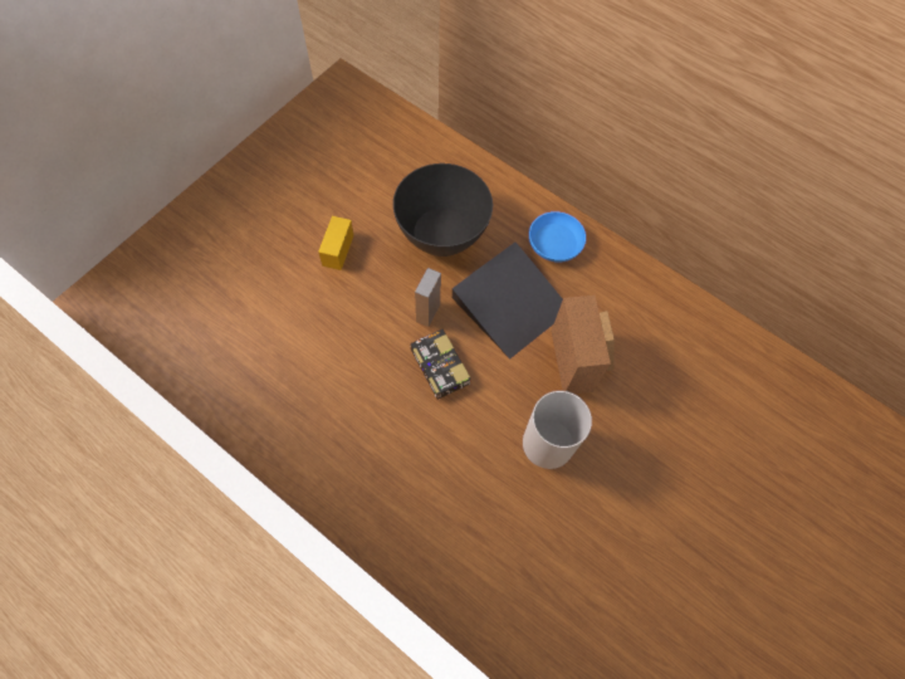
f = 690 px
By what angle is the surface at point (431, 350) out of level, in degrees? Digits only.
0
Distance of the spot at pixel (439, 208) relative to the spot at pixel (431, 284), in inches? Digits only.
9.1
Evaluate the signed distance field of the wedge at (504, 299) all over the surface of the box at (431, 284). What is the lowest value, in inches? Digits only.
0.9
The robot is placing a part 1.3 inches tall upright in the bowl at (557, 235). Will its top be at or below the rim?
no
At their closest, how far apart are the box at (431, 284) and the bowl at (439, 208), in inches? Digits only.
2.0
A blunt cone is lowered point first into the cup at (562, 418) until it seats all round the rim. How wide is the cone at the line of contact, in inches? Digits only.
3.0
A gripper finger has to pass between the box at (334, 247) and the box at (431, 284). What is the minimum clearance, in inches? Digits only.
6.0
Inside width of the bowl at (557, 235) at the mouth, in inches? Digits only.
3.6
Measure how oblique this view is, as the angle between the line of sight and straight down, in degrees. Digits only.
24
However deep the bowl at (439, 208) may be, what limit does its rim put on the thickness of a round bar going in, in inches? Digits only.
6.2
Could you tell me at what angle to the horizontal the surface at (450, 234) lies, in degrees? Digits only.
0
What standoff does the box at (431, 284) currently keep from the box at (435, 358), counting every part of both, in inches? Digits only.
0.9
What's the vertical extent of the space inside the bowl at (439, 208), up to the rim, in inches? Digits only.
3.2
